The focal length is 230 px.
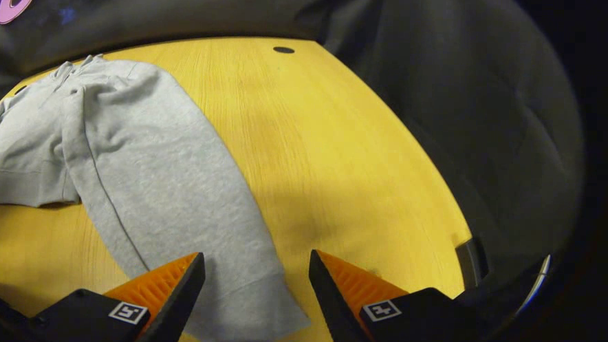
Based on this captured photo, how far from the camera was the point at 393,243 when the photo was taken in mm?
215

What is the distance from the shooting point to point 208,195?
0.623 ft

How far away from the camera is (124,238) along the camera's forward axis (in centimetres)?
13.8

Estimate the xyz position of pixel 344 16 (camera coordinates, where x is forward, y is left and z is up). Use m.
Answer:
(0.547, -0.171, 0.559)

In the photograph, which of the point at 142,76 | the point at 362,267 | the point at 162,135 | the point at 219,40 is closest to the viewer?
the point at 362,267

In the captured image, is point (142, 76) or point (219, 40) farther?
point (219, 40)

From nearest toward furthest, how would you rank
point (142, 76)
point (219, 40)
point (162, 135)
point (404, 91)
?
point (162, 135)
point (142, 76)
point (219, 40)
point (404, 91)

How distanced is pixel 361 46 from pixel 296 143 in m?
0.636

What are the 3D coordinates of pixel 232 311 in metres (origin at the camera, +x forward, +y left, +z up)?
(0.132, 0.047, -0.124)

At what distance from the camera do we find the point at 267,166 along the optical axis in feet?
0.778

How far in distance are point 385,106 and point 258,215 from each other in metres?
0.346

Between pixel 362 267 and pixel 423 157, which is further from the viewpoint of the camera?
pixel 423 157

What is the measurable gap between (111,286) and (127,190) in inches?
4.41

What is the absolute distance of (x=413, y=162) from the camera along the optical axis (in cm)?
31.0

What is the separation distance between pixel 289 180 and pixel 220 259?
0.114 metres

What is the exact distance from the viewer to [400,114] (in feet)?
2.356

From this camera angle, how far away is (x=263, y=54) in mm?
451

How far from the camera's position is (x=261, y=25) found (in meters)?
0.517

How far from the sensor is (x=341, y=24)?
1.873 feet

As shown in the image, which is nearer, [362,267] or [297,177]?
[362,267]

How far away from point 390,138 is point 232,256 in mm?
293

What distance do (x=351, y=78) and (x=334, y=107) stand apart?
6.68 inches

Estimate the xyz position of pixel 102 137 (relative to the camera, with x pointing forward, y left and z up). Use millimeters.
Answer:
(174, 230, 44)
